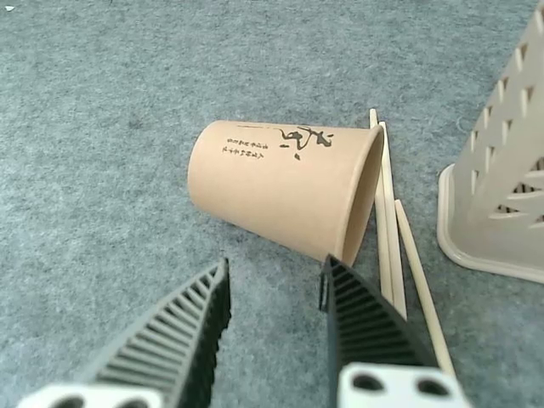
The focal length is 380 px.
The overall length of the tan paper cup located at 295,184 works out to 9.3 centimeters.
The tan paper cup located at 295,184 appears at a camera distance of 15.4 centimeters.
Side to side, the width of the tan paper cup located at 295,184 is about 5.2 centimeters.
